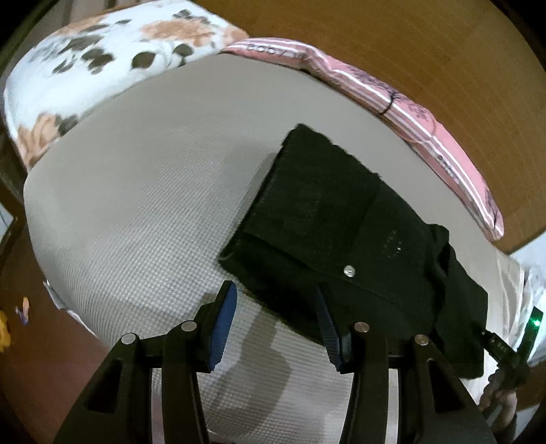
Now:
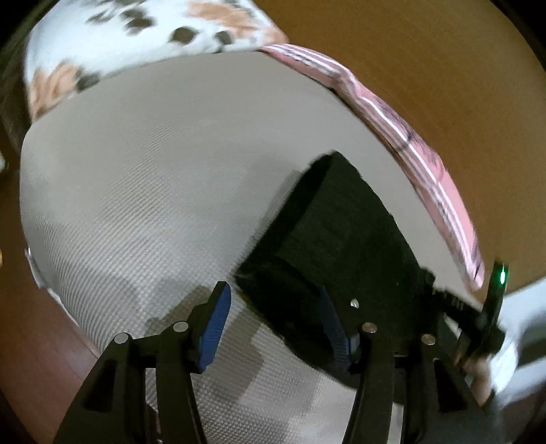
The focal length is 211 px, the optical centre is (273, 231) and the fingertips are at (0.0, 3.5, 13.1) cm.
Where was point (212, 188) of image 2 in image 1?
[190, 186]
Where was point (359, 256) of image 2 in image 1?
[339, 221]
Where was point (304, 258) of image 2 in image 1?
[274, 230]
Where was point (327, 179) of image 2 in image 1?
[288, 150]
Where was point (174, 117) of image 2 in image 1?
[150, 133]
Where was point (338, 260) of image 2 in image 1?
[315, 228]
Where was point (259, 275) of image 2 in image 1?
[242, 257]
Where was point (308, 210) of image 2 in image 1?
[270, 183]
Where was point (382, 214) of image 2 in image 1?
[360, 174]
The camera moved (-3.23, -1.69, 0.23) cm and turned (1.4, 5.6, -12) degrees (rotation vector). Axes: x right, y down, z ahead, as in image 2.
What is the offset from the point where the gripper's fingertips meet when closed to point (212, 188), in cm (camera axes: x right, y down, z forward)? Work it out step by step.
In image 1: (190, 186)
Lens distortion: too large to triangulate
Depth by eye: about 17.5 cm
Right of the camera: about -5.3 cm
Down from the camera: about -3.8 cm
From the fingertips = (right, down, depth) - fingertips = (-5.3, -3.8, 17.5) - (0.0, 3.5, 13.1) = (-5.3, -7.3, 4.4) cm
Is that point where the fingertips would close? no
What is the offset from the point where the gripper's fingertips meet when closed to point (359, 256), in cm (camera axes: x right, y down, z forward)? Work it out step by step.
In image 1: (339, 221)
Lens distortion: small
Corrected for the turn = (339, 221) rotated by (-1.4, -5.6, 12) degrees = (317, 238)
Parallax in x = 317 - 359 = -42 px
Pixels from centre = 317 - 273 = 44 px
Depth = (focal length * move right - pixels from centre * move ahead) / parallax = (211 * (-3.23) - 44 * 0.23) / (-42) = (-681.53 - 10.12) / (-42) = -691.65 / (-42) = 16.5 cm
Right of the camera: about 7.1 cm
Down from the camera: about 2.1 cm
From the fingertips = (right, down, depth) - fingertips = (7.1, 2.1, 16.5) - (0.0, 3.5, 13.1) = (7.1, -1.4, 3.4) cm
Is that point where the fingertips would close? no
